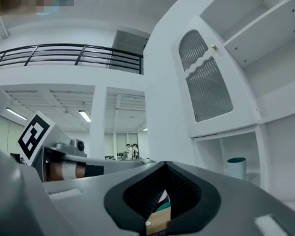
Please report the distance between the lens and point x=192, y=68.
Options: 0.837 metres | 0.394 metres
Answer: 0.394 metres
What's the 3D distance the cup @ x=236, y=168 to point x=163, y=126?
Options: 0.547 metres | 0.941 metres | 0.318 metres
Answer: 0.941 metres
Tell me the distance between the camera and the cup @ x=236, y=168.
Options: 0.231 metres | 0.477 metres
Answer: 0.231 metres
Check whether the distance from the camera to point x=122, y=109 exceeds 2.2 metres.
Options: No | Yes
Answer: Yes
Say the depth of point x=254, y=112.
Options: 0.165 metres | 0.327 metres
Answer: 0.165 metres
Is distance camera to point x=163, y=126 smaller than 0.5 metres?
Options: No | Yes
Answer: No
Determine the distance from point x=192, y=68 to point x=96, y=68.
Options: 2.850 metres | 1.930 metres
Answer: 1.930 metres
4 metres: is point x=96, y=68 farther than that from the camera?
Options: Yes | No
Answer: No
